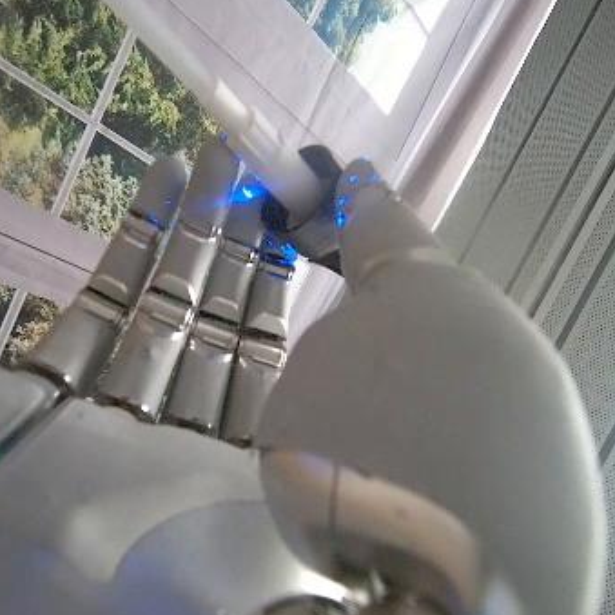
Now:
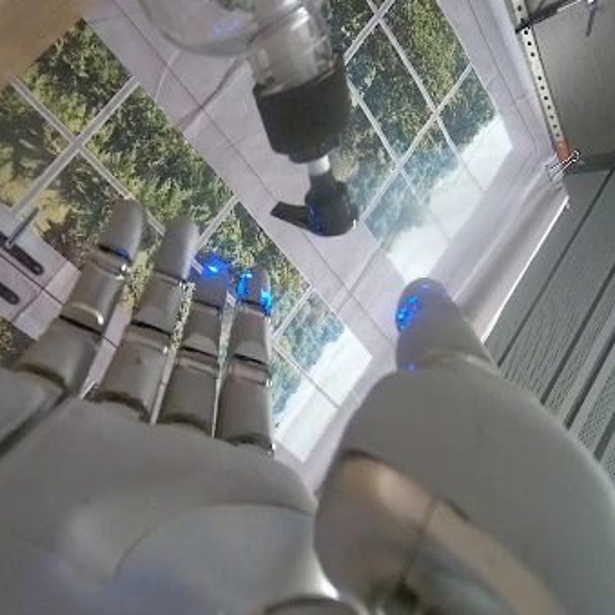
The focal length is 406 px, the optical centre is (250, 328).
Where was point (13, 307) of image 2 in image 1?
out of view
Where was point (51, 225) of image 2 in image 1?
out of view
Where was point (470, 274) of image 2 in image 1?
[454, 79]
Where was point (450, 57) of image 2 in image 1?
out of view
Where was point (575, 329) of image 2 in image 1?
[594, 118]
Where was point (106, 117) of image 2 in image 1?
out of view
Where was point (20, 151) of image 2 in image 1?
out of view
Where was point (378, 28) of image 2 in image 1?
out of view
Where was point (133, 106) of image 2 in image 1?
out of view
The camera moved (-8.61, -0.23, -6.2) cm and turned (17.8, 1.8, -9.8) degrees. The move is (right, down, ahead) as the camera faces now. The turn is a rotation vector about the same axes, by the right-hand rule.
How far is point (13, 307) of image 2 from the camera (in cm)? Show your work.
In image 1: out of view, so can't triangulate
Depth ≈ 50.2 cm
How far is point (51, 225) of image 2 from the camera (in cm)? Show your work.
In image 1: out of view, so can't triangulate
Depth ≈ 51.0 cm
